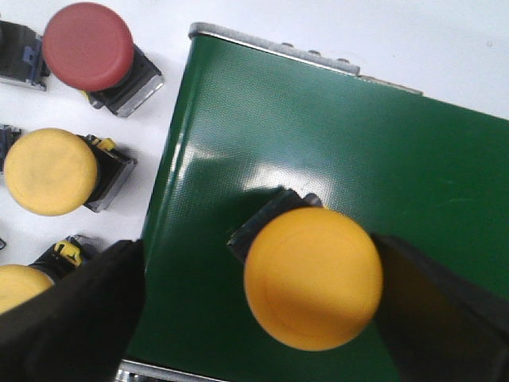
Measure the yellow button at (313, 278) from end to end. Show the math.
Real size ~ 3.9 cm
Endpoints: (291, 346), (335, 212)
Size in the image = sqrt((335 - 291)**2 + (346 - 212)**2) = 141 px
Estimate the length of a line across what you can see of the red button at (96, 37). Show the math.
Real size ~ 3.7 cm
Endpoints: (58, 77), (118, 16)
Size in the image = sqrt((118 - 58)**2 + (77 - 16)**2) = 86 px
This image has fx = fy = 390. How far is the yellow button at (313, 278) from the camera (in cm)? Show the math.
Depth = focal length * real size / size in the image = 390 * 3.9 / 141 = 10.8 cm
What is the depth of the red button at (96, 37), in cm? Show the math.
Depth = focal length * real size / size in the image = 390 * 3.7 / 86 = 16.8 cm
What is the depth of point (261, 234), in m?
0.109
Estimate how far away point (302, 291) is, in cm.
10.3
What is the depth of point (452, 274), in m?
0.088
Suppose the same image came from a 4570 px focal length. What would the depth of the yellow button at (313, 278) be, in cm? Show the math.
Depth = focal length * real size / size in the image = 4570 * 3.9 / 141 = 126.4 cm
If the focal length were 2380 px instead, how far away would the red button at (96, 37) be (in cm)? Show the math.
Depth = focal length * real size / size in the image = 2380 * 3.7 / 86 = 102.4 cm
